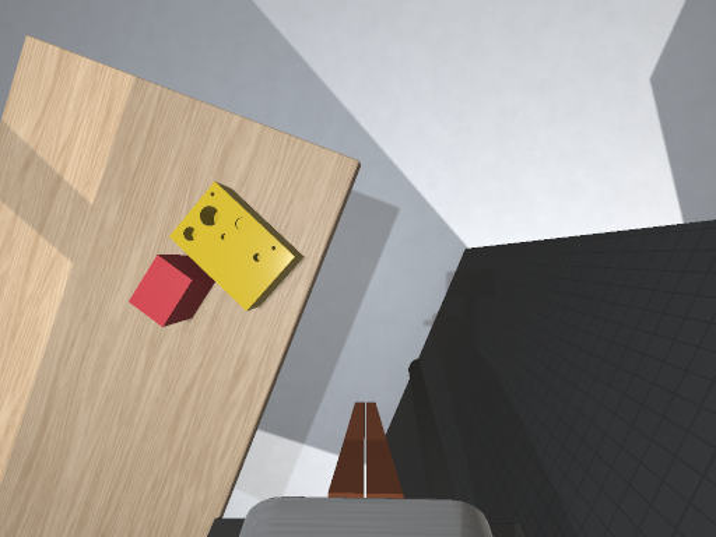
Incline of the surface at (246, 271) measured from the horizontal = 0 deg
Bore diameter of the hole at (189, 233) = 20 millimeters
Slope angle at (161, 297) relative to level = 0 deg
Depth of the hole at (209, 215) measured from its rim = 35 millimeters
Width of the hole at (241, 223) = 18 millimeters
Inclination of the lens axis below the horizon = 84 deg
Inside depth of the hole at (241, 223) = 4 millimeters
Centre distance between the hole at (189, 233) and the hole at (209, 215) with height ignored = 39 millimeters
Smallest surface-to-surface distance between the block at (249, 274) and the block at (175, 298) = 12 millimeters
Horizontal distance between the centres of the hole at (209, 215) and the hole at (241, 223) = 48 millimeters
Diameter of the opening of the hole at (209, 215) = 29 millimeters
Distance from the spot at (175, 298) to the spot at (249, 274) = 106 millimeters
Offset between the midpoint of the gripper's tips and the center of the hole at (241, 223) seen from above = 228 millimeters
